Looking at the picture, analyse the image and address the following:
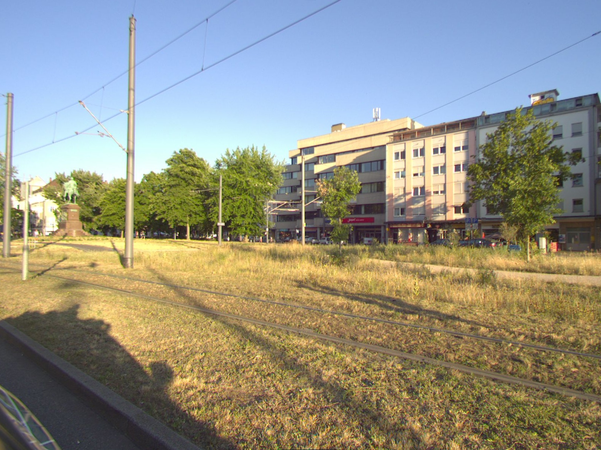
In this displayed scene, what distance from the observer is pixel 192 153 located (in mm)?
66483

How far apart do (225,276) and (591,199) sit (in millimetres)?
45980

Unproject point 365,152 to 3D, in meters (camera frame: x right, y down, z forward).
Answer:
(12.33, -13.36, 70.15)

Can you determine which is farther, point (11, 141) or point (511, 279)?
point (11, 141)

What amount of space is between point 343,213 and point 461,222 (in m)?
39.2

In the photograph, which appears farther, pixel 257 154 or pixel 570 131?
pixel 257 154

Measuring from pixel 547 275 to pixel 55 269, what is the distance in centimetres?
2164

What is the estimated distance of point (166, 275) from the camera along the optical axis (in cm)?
1455

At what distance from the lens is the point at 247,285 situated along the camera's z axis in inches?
455

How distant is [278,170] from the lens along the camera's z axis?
63352mm

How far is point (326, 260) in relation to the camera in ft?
63.5

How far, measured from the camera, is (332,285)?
11385 millimetres

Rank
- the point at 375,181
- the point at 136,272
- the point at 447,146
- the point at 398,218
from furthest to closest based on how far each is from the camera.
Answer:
the point at 375,181, the point at 398,218, the point at 447,146, the point at 136,272

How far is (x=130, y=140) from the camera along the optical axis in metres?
17.4

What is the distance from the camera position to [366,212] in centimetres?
7937

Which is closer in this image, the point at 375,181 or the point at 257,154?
the point at 257,154

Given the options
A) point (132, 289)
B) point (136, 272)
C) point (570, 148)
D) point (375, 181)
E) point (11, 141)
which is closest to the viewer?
point (132, 289)

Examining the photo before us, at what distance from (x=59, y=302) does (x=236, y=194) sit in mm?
52302

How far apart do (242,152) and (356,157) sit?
22.6 meters

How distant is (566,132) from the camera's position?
43926mm

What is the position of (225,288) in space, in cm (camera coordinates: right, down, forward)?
(-213, 176, 1078)

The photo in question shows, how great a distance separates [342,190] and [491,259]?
7840 mm

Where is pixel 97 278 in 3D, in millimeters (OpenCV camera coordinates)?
(-7425, 1902, 14032)
